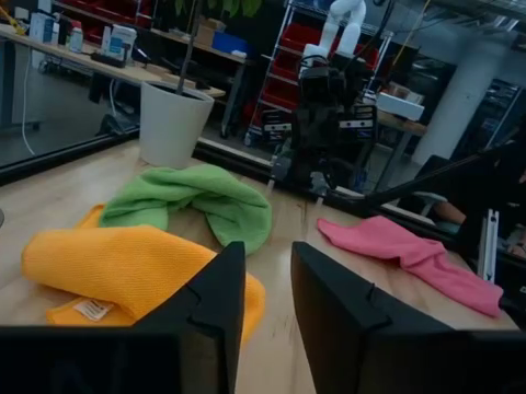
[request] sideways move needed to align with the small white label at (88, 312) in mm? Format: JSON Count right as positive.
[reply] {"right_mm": -137}
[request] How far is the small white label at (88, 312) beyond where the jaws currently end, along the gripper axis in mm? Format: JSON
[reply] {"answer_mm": 144}
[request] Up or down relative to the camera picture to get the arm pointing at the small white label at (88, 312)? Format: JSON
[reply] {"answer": "down"}
